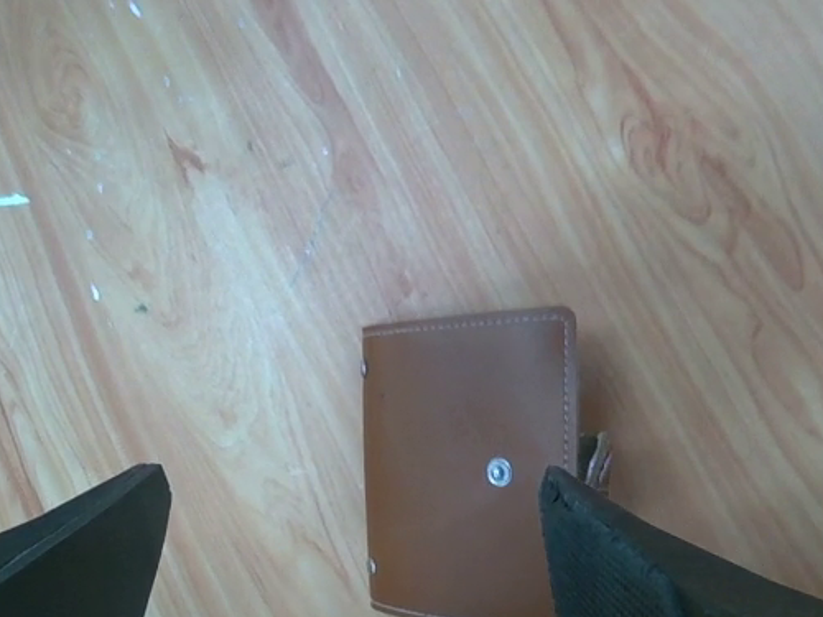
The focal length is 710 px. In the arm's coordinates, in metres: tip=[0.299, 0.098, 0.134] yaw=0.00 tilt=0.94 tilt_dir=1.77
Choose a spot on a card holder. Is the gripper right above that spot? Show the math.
Card holder: at (469, 387)
Going straight down, the gripper lands at: (430, 460)
Gap right in the picture ≈ 0.014 m
Gap up in the picture ≈ 0.025 m
Picture right, in the arm's axes = (cos(yaw), sin(yaw)) = (cos(0.00), sin(0.00)) = (1.000, 0.000)
Picture up, in the arm's axes = (-sin(yaw), cos(yaw)) = (0.000, 1.000)
Move = gap right × picture right + gap up × picture up = 0.014 × (1.000, 0.000) + 0.025 × (0.000, 1.000) = (0.014, 0.025) m
Goal = tip + move = (0.299, 0.098) + (0.014, 0.025) = (0.313, 0.123) m
Distance to move = √(0.014² + 0.025²) = 0.029 m
Lined up (within 0.02 m)? 0.029 ≥ 0.02, so no
